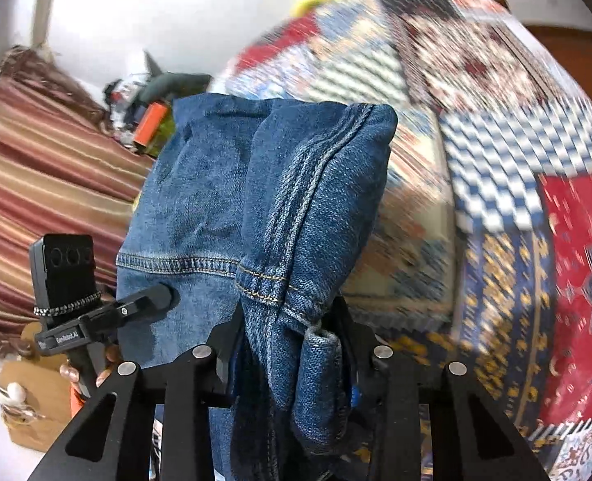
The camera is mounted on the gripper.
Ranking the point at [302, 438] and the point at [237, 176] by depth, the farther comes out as the point at [237, 176].
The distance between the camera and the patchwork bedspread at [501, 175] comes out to 16.0 centimetres.
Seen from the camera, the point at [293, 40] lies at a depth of 40.1 centimetres.
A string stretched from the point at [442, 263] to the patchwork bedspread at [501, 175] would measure 10.0 centimetres.
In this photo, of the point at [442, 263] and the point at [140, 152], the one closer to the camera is the point at [442, 263].
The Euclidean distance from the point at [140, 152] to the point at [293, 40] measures 148.7 centimetres.
